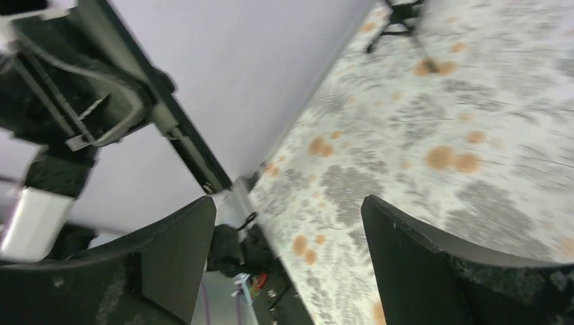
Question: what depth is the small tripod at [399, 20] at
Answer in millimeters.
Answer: Maybe 510 mm.

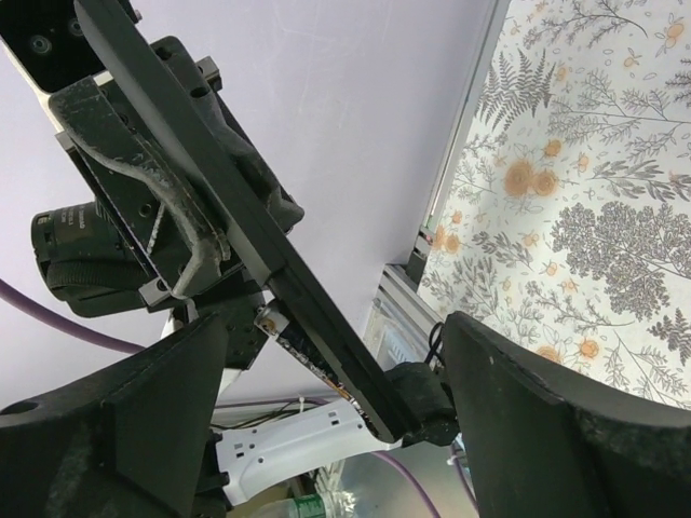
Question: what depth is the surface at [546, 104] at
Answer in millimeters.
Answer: Maybe 535 mm.

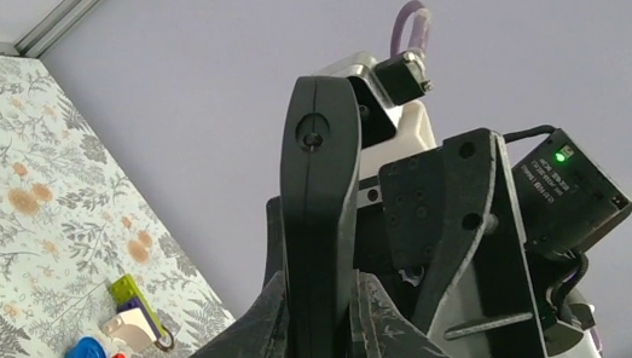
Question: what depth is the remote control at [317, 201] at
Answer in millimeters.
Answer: Maybe 87 mm.

